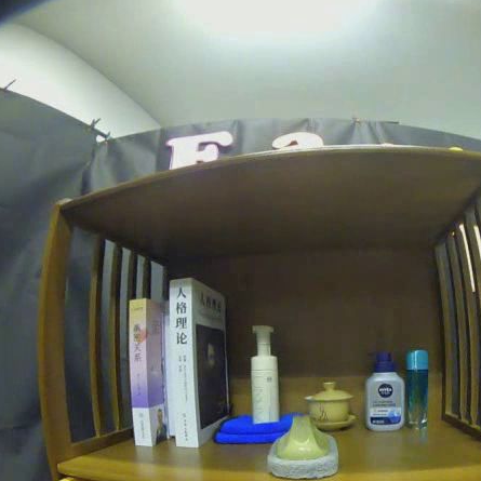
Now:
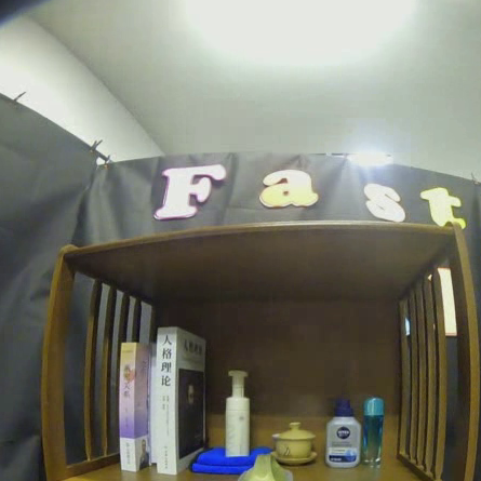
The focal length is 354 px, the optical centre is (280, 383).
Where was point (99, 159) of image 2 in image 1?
[99, 136]
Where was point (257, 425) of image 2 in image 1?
[287, 387]
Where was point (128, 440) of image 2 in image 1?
[141, 410]
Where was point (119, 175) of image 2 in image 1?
[121, 149]
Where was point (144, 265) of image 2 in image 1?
[149, 214]
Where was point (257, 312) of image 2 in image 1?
[279, 266]
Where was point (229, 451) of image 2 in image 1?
[257, 417]
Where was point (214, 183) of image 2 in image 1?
[221, 148]
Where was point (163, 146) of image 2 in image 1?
[165, 122]
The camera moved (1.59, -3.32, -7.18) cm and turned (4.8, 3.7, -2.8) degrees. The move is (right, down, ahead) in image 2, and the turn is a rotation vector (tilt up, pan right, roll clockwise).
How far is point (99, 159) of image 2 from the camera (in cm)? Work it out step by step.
Match in image 1: (99, 136)
Lens distortion: too large to triangulate
Depth by eye ≈ 132.0 cm
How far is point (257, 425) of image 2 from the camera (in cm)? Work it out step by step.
Match in image 1: (287, 387)
Lens distortion: too large to triangulate
Depth by eye ≈ 73.6 cm
